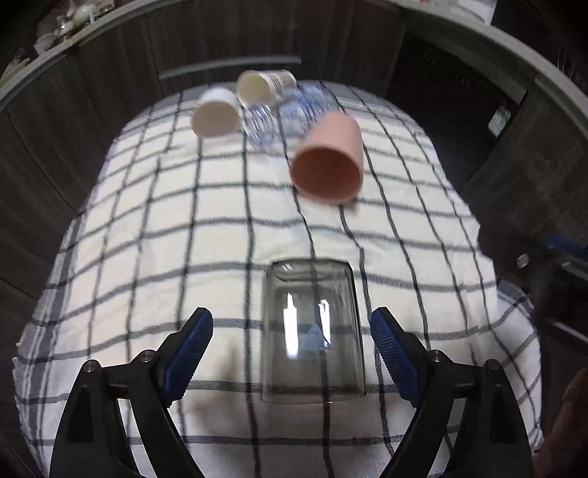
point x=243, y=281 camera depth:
0.193 meters
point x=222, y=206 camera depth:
0.229 meters
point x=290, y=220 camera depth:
0.226 meters
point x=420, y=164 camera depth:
0.292 meters
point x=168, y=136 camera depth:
0.286 meters
